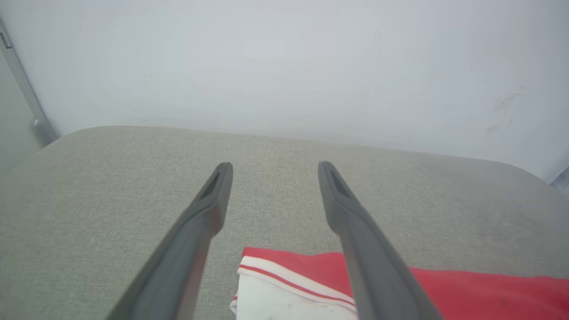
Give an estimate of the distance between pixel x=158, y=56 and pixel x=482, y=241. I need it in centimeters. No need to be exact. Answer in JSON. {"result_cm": 73}
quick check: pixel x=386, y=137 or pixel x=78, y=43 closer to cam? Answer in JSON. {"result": "pixel x=78, y=43"}
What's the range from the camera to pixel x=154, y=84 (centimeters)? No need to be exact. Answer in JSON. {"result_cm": 57}
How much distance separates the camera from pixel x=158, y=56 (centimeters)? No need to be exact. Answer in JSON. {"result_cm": 54}
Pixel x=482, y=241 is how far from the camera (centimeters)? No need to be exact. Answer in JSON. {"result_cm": 29}
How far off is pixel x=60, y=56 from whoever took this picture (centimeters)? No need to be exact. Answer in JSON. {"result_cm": 53}
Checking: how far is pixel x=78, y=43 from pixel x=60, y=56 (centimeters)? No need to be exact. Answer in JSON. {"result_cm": 7}
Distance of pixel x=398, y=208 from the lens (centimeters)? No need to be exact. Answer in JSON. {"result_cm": 32}
